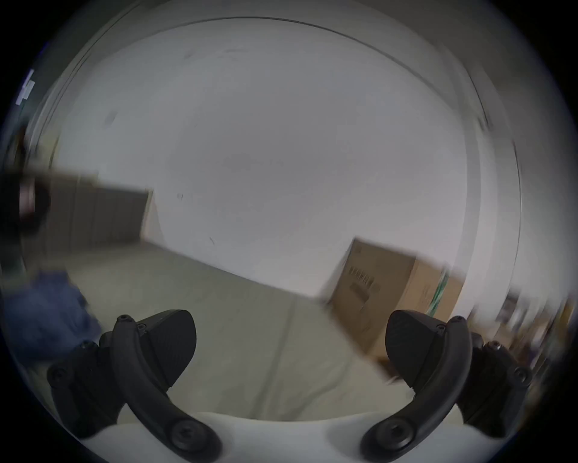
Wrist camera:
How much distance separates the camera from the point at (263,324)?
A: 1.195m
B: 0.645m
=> B
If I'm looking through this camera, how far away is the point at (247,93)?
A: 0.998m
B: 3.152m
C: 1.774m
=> A
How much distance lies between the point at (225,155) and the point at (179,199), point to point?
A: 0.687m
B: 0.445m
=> B
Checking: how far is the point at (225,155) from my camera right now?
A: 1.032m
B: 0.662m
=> A
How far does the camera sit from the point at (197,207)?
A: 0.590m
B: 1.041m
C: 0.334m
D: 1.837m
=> B
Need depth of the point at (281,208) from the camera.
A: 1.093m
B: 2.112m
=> A
